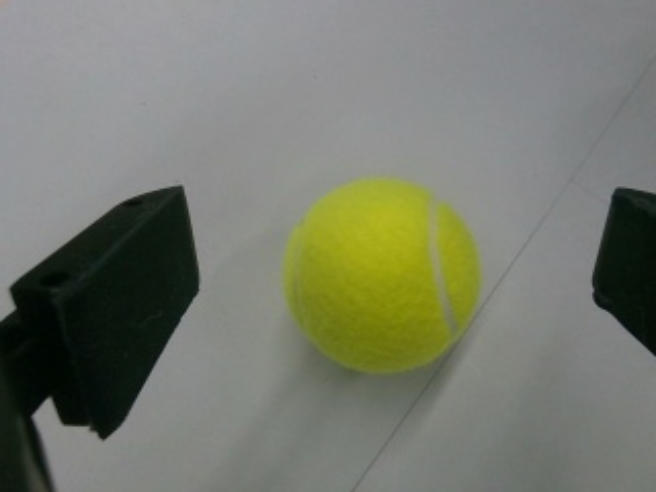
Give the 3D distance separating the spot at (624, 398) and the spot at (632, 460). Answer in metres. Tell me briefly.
0.023 meters or so.
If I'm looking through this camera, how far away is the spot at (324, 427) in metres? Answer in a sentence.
The camera is 0.164 meters from the spot at (324, 427).
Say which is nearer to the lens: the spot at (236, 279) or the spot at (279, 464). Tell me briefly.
The spot at (279, 464), by the look of it.
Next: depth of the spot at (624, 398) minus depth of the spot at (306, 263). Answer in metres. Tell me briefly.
By about 0.034 meters.
